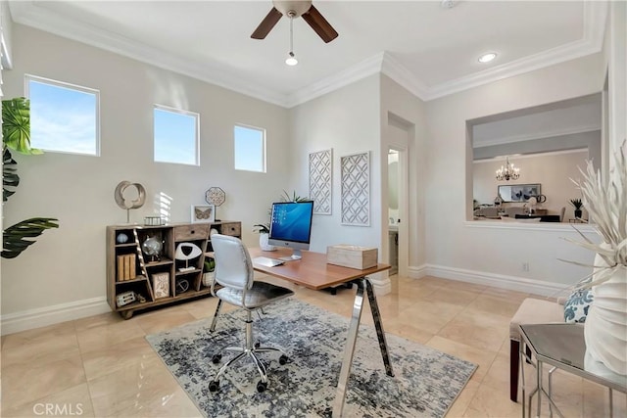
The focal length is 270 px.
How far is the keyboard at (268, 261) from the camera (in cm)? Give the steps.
Edge pixels: (252, 259), (283, 264)
Physical span ≈ 23.8 cm
Span in pixels = √((283 − 252)² + (264 − 259)²) = 31 px
Depth = focal length × physical span ÷ span in pixels = 270 × 23.8 ÷ 31 = 207.3 cm
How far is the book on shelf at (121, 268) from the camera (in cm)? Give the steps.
Edge pixels: (120, 255), (120, 281)
Physical span ≈ 27.4 cm
Span in pixels = 281 − 255 = 26 px
Depth = focal length × physical span ÷ span in pixels = 270 × 27.4 ÷ 26 = 284.5 cm
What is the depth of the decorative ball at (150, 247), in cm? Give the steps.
Edge pixels: (141, 246), (162, 246)
Physical span ≈ 23.3 cm
Span in pixels = 162 − 141 = 21 px
Depth = focal length × physical span ÷ span in pixels = 270 × 23.3 ÷ 21 = 299.6 cm
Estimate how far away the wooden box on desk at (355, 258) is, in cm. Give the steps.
Edge pixels: (326, 253), (378, 260)
Physical span ≈ 35.6 cm
Span in pixels = √((378 − 326)² + (260 − 253)²) = 52 px
Depth = focal length × physical span ÷ span in pixels = 270 × 35.6 ÷ 52 = 184.8 cm
